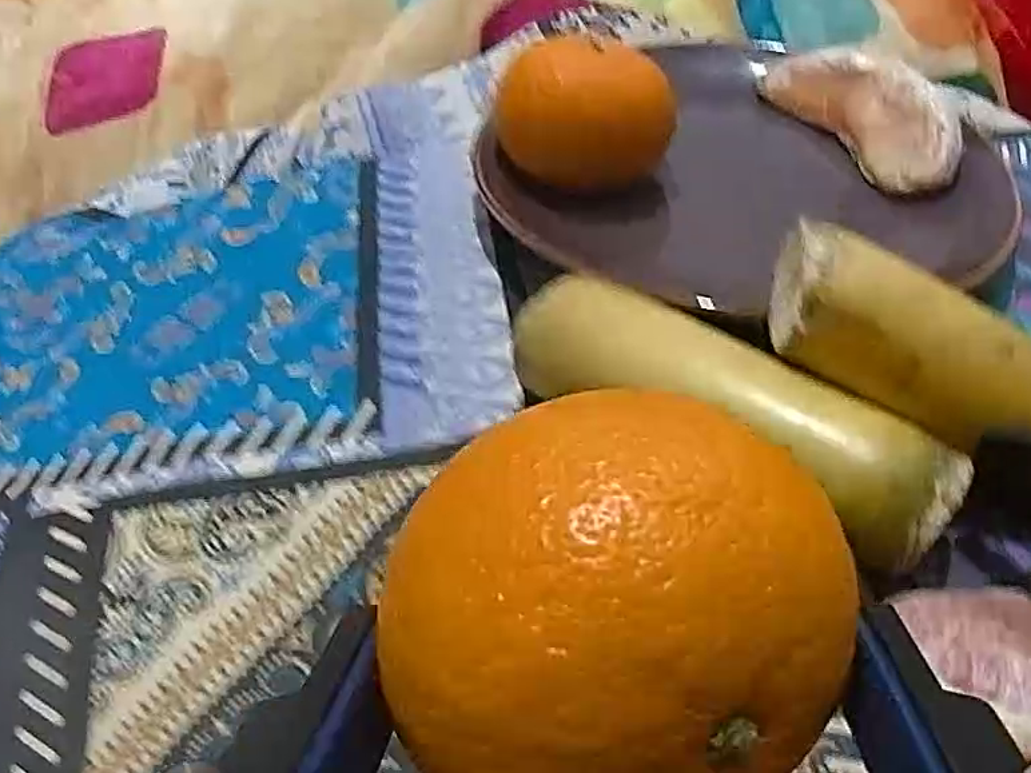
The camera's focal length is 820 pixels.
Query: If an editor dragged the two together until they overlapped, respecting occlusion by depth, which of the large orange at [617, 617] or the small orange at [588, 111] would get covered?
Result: The small orange.
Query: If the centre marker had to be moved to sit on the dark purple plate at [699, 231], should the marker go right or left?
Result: Right.
